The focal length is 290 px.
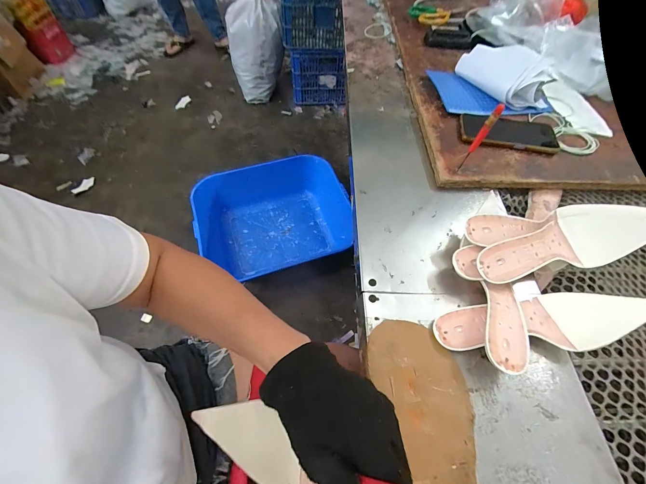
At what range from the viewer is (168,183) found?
4.700 ft

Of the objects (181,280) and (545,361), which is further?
(545,361)

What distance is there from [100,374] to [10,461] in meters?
0.054

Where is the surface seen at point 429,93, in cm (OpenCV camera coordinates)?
(21.5, -29.9, 57.6)

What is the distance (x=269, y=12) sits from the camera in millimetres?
1389

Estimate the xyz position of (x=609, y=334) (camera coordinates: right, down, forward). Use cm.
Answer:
(30.9, 9.9, 30.7)

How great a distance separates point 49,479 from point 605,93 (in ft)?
3.075

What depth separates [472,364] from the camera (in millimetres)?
327

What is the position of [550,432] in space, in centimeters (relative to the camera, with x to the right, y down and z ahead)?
(23.3, 19.5, 29.2)

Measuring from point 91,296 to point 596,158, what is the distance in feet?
2.443

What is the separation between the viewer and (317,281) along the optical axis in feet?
3.673

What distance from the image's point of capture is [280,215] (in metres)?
1.306

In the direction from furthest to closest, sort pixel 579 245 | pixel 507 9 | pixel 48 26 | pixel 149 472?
1. pixel 48 26
2. pixel 507 9
3. pixel 579 245
4. pixel 149 472

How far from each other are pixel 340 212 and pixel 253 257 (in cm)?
42.9

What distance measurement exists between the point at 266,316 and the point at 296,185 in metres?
1.110

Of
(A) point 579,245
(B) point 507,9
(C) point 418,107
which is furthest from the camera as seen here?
(B) point 507,9

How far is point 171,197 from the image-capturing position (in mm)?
1446

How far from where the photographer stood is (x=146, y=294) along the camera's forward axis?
28.7 centimetres

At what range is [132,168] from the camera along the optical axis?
4.862ft

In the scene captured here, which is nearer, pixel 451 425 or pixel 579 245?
pixel 451 425

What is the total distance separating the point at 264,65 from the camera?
160.3cm

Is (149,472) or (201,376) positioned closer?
(149,472)

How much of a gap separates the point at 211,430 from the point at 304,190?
3.790 feet
